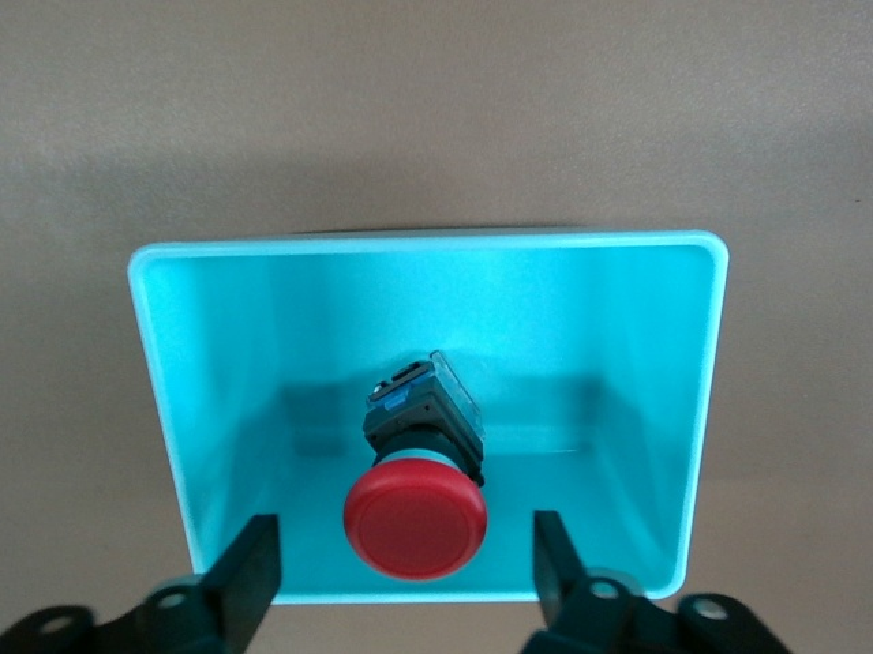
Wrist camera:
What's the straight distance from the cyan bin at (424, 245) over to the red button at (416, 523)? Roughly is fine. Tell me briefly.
Close to 7cm.
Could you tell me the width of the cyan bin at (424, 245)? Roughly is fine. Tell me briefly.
roughly 14cm
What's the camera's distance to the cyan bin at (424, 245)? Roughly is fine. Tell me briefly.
It's roughly 12cm from the lens.
